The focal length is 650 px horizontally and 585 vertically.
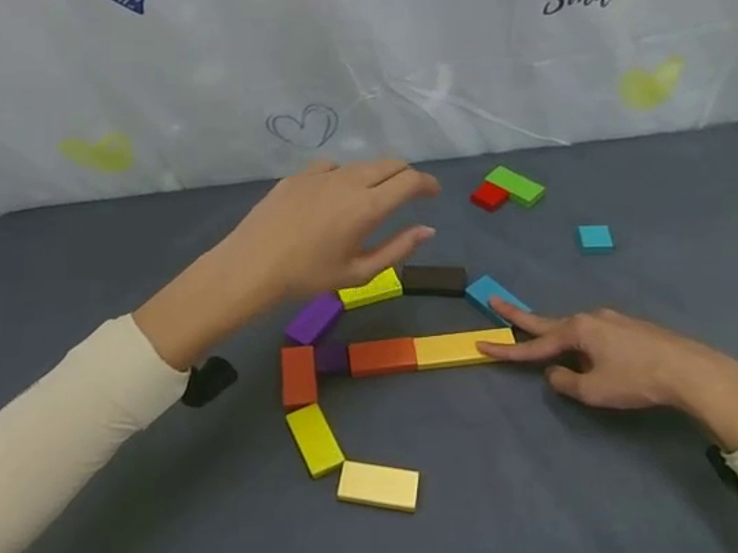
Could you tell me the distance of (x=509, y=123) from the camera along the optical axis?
28.89 inches

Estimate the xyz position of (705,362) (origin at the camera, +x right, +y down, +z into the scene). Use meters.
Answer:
(0.230, 0.063, 0.469)

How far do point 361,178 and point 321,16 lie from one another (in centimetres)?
22.3

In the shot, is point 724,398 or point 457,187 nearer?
point 724,398

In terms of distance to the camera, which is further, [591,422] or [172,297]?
[591,422]

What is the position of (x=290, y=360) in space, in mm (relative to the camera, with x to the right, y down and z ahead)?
(-72, 83, 602)

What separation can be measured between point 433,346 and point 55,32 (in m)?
0.459

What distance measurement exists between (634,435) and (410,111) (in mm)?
397

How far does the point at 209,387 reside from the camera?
46.7 centimetres

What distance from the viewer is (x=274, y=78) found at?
62.5cm

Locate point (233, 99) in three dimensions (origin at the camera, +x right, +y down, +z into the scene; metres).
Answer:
(-0.140, -0.201, 0.641)

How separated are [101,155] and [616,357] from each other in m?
0.546

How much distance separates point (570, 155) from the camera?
77.0cm

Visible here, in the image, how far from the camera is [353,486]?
53.3 centimetres

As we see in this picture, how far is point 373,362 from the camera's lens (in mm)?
596

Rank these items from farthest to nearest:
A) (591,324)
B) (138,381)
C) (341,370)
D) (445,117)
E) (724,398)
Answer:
(445,117)
(341,370)
(591,324)
(724,398)
(138,381)

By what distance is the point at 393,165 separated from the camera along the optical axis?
0.463m

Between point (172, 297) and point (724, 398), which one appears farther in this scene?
point (724, 398)

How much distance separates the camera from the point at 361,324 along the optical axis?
624 mm

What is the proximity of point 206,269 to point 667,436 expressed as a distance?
390mm

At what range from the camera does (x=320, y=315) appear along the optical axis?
627mm

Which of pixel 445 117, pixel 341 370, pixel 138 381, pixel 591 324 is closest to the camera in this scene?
pixel 138 381

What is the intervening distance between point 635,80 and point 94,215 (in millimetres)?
673
